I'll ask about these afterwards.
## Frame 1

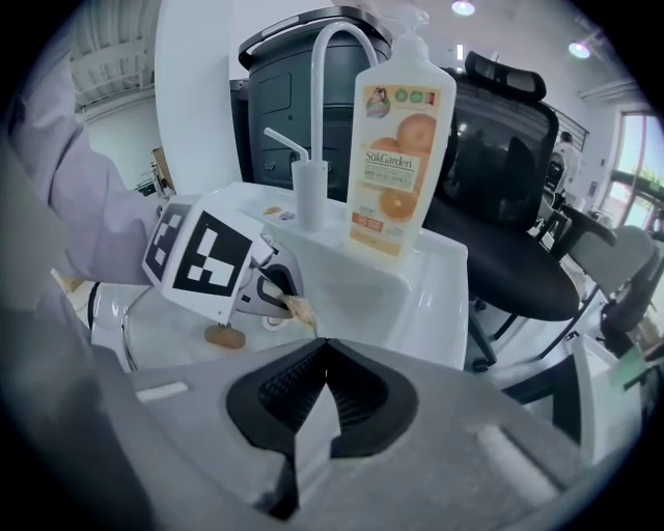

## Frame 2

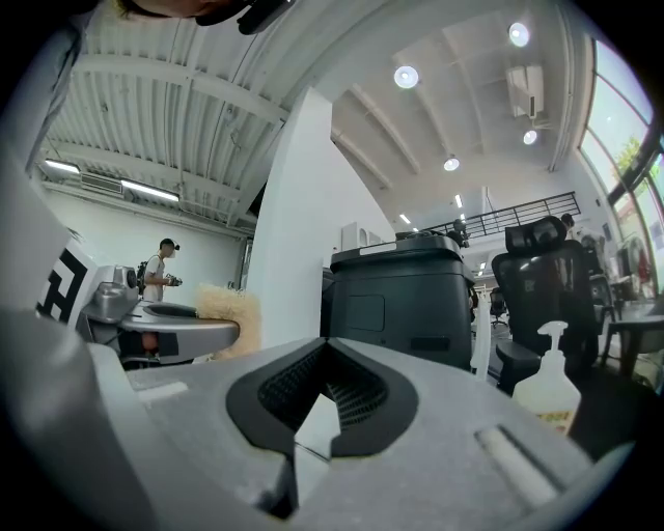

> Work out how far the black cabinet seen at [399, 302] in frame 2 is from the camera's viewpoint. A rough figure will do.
approximately 0.48 m
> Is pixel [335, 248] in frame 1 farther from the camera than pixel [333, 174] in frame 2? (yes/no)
no
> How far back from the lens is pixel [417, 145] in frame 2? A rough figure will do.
approximately 3.66 m
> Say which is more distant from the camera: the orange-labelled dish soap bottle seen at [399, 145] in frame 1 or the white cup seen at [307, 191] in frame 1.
the white cup
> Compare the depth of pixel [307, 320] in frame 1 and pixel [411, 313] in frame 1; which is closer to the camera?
pixel [411, 313] in frame 1
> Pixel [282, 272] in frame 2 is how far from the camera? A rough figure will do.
approximately 0.50 m
